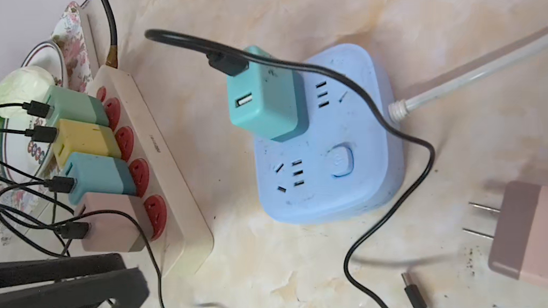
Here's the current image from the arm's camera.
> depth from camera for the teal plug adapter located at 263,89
19.8 cm.
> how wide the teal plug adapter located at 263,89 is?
About 4.8 cm.
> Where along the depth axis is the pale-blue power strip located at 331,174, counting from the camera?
Estimated at 21.6 cm.
